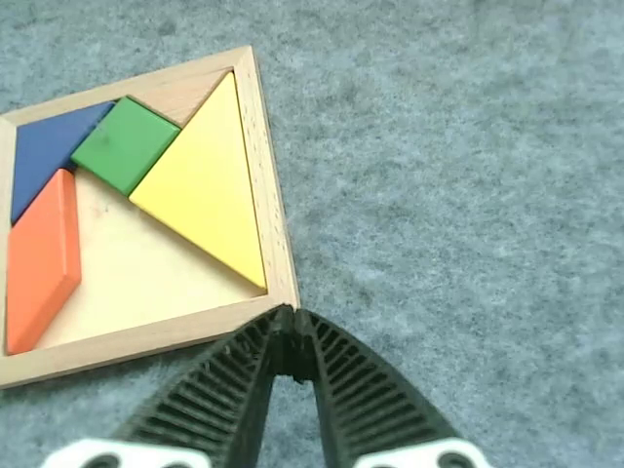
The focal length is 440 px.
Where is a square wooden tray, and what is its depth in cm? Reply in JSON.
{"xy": [278, 243], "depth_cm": 15.7}
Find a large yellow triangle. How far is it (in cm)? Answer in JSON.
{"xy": [210, 190], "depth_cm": 16.7}
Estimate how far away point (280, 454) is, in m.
0.141
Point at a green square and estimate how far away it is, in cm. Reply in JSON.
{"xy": [126, 143], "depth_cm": 18.0}
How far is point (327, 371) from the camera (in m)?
0.099
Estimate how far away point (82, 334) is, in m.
0.163
